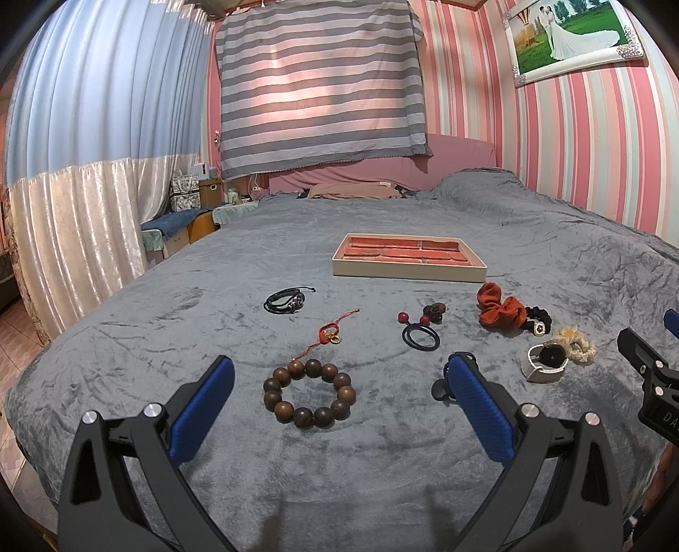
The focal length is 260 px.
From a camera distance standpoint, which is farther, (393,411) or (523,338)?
(523,338)

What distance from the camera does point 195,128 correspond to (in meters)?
1.916

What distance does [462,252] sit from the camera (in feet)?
2.176

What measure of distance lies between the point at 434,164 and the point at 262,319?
6.703ft

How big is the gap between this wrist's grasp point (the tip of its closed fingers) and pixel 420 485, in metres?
0.144

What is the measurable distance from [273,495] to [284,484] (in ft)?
0.047

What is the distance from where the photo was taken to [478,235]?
2.849ft

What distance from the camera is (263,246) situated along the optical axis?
0.755m

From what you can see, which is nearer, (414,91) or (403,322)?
(403,322)

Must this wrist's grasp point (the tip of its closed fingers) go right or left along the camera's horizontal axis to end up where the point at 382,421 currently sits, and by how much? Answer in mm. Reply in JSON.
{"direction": "right", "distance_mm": 41}

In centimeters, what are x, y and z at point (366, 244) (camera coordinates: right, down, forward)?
(7.5, -9.9, 74.6)

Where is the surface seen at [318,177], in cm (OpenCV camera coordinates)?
(-18.4, -81.8, 200.8)

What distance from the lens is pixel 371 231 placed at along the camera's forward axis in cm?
90.2

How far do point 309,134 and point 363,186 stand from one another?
2.059 feet

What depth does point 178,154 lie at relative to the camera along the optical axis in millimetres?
1785

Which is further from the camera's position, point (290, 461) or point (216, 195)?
point (216, 195)

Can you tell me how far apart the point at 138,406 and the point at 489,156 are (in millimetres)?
2598

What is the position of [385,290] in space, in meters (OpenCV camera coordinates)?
(0.083, 0.021, 0.477)

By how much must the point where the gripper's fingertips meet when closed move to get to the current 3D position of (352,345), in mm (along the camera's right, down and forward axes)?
(16, 52, 204)

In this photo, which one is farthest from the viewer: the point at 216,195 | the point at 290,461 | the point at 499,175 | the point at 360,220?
the point at 216,195

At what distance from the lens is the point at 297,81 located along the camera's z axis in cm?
168.0

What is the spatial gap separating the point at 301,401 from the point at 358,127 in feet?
6.818

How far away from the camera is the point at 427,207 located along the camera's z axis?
1423 millimetres

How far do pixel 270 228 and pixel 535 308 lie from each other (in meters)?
0.895

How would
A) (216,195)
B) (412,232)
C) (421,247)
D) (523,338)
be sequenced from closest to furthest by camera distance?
(523,338) → (421,247) → (412,232) → (216,195)

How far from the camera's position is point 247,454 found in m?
0.182

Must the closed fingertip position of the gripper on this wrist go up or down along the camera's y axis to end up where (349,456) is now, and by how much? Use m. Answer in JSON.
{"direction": "down", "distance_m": 0.117}
